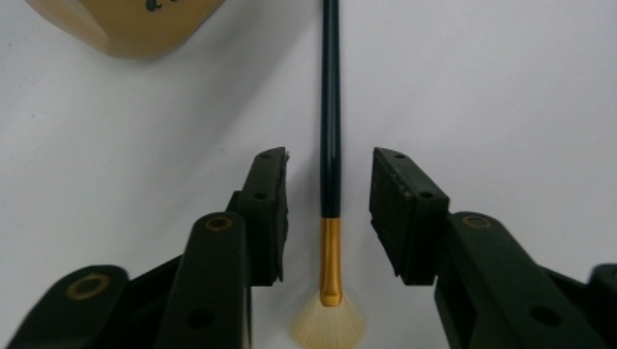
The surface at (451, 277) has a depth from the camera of 71 millimetres.
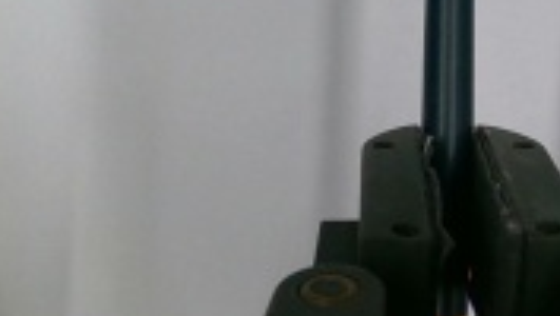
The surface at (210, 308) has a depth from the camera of 187 millimetres.
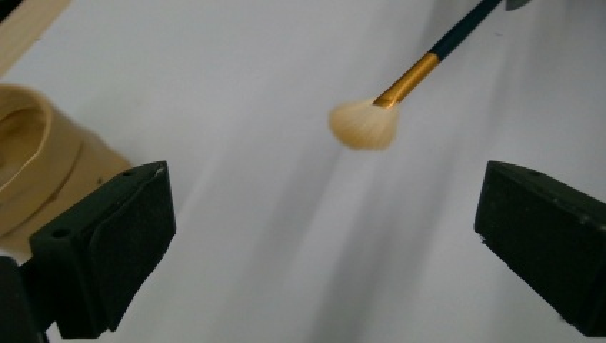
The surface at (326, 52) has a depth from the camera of 238 millimetres.
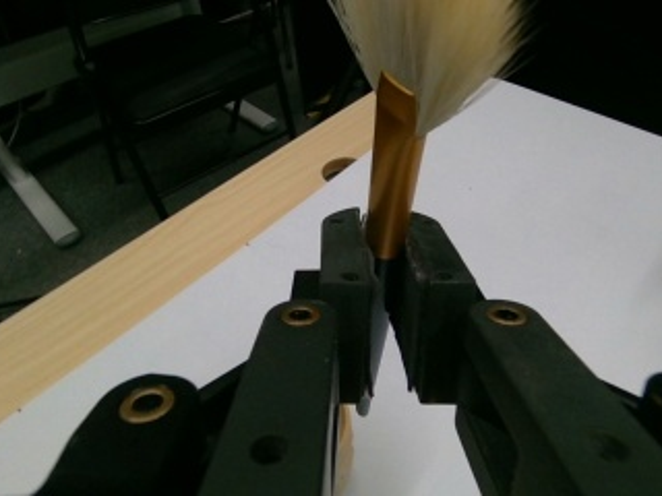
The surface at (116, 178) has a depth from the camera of 1418 millimetres.
